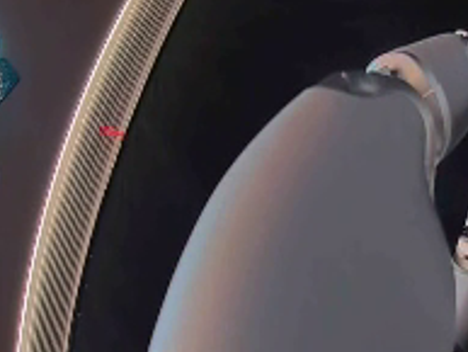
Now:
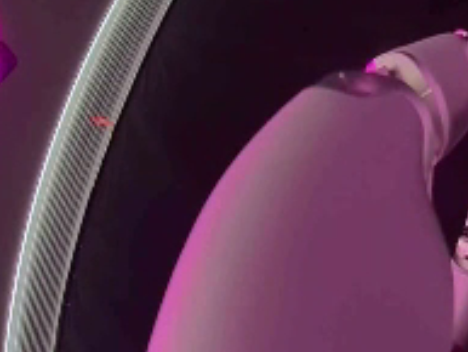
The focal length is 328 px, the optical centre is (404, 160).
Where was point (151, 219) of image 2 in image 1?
[160, 230]
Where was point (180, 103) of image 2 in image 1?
[188, 112]
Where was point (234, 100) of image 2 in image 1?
[241, 109]
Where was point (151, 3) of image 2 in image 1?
[158, 13]
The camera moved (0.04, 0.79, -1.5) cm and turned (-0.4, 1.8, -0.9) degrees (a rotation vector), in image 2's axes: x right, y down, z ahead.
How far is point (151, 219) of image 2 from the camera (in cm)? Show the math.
Same point in image 1: (160, 230)
Lens distortion: too large to triangulate
Depth: about 88.3 cm
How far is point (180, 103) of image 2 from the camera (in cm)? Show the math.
Same point in image 1: (188, 112)
Lens distortion: too large to triangulate
Depth: about 100.5 cm
